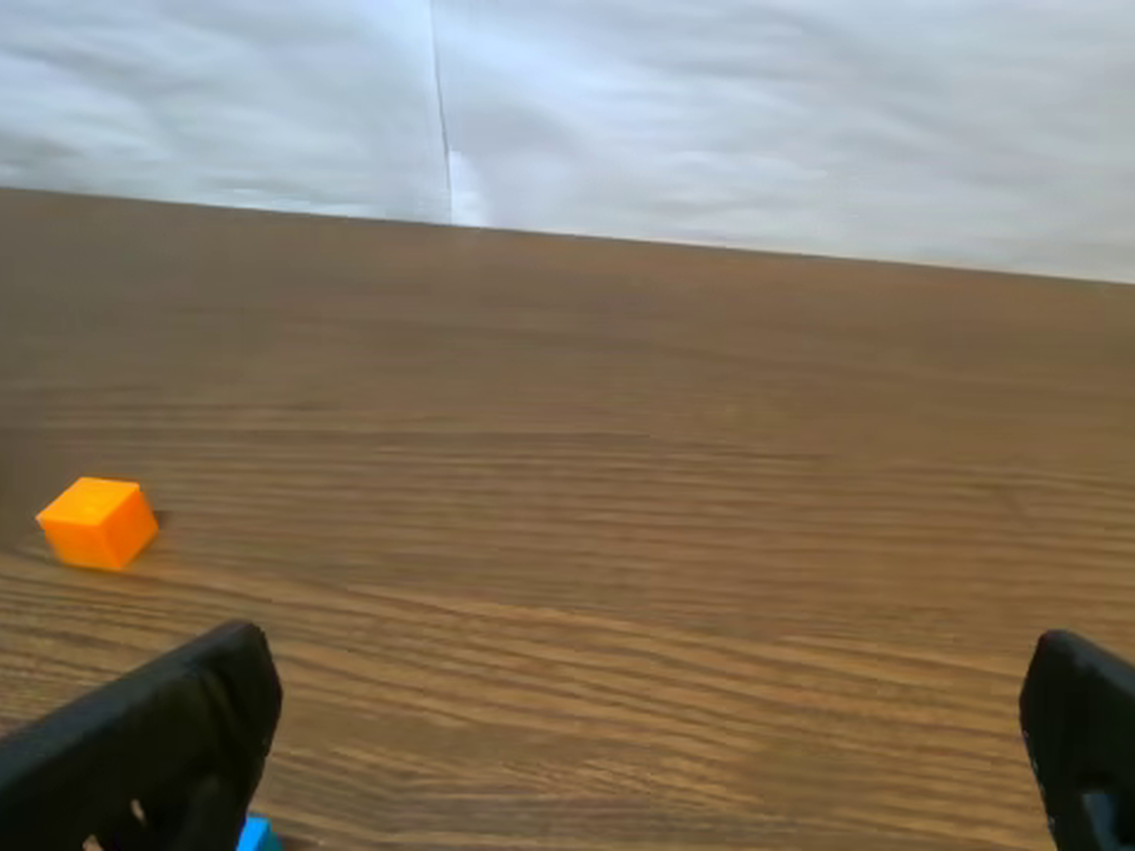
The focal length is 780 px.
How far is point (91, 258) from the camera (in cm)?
55.6
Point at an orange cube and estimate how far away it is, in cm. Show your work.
Position in the image: (95, 521)
Opposite edges: (62, 560), (137, 485)
Span in pixels = sqrt((137 - 62)^2 + (560 - 485)^2) = 106 px
Actual span ≈ 4.1 cm
Depth = focal length * actual span / span in pixels = 780 * 4.1 / 106 = 30.2 cm
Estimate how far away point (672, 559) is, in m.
0.335
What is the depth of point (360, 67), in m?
0.569
